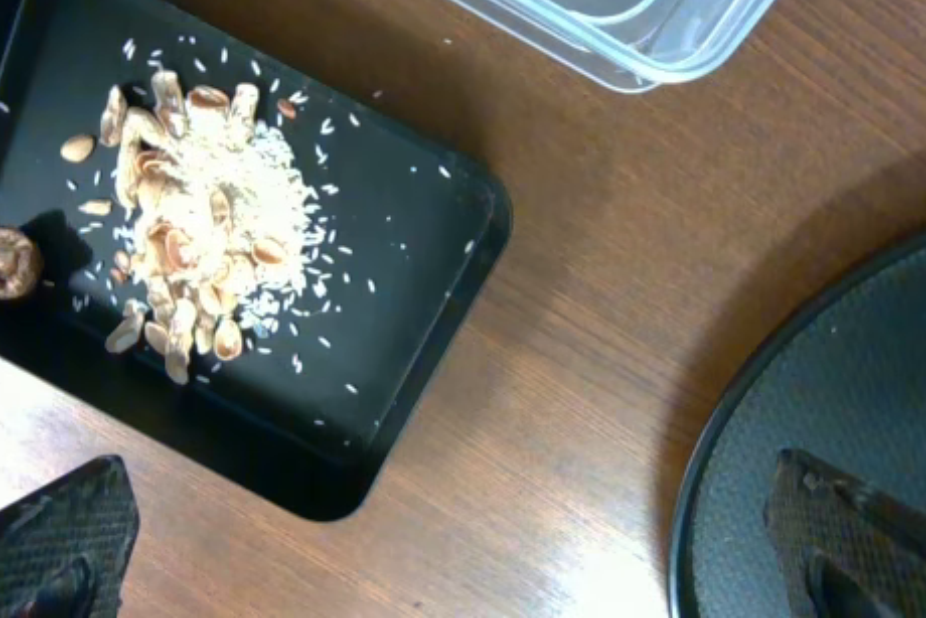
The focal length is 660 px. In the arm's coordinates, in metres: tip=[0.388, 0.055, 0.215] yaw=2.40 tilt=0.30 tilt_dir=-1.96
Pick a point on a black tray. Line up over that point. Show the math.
Black tray: at (33, 17)
Where the gripper would land: (504, 251)
Offset right in the picture ≈ -0.226 m
Offset up in the picture ≈ 0.106 m
Picture right, in the arm's axes = (cos(yaw), sin(yaw)) = (cos(2.40), sin(2.40)) = (-0.737, 0.675)
Picture up, in the arm's axes = (-sin(yaw), cos(yaw)) = (-0.675, -0.737)
Move = offset right · picture right + offset up · picture up = -0.226 · (-0.737, 0.675) + 0.106 · (-0.675, -0.737) = (0.095, -0.231) m
Goal = tip + move = (0.388, 0.055) + (0.095, -0.231) = (0.483, -0.176) m
Distance to move = √(0.095² + (-0.231)²) = 0.250 m
Lined up already (within 0.02 m)? 0.250 ≥ 0.02, so no
